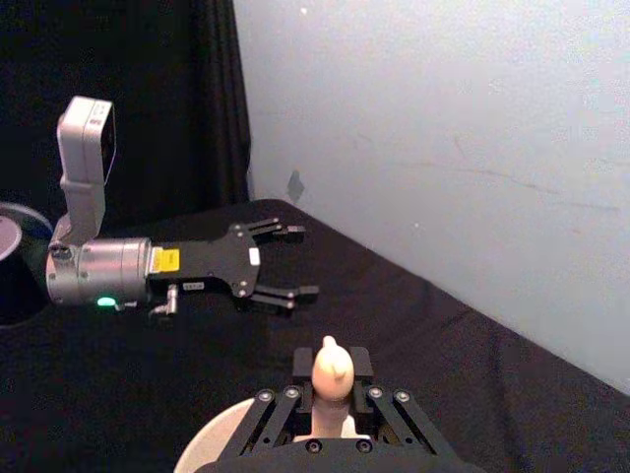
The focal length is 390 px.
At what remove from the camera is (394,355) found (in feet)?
1.41

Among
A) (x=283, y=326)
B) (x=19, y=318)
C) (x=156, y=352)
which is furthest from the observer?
(x=283, y=326)

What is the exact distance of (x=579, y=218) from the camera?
0.38m

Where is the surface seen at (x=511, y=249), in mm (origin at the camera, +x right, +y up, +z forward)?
(231, -15, 449)

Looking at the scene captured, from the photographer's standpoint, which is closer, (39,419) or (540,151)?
(39,419)

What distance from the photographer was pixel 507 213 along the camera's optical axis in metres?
0.44

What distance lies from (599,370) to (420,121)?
1.141 ft

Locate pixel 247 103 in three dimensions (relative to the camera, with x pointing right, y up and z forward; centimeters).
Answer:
(-15.4, 31.3, 91.2)

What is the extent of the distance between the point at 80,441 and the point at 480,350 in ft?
1.32

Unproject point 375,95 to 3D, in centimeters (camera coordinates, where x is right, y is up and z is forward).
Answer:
(9.2, 20.7, 56.6)

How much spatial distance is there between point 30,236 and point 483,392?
43.2 cm

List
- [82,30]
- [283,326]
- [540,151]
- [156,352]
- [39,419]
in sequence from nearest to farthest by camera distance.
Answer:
[39,419] → [540,151] → [156,352] → [283,326] → [82,30]

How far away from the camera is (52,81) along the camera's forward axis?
75.3 cm

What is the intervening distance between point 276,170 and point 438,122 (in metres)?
0.46

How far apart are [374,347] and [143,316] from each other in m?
0.29

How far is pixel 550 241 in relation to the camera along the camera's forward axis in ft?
1.34

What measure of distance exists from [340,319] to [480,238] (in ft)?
0.66

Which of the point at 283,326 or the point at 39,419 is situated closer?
the point at 39,419

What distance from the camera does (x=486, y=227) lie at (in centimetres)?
46.9

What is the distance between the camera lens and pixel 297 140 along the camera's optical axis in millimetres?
774

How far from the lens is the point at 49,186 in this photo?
81.7 centimetres

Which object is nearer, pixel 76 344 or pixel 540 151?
pixel 540 151

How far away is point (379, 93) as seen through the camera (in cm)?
55.9
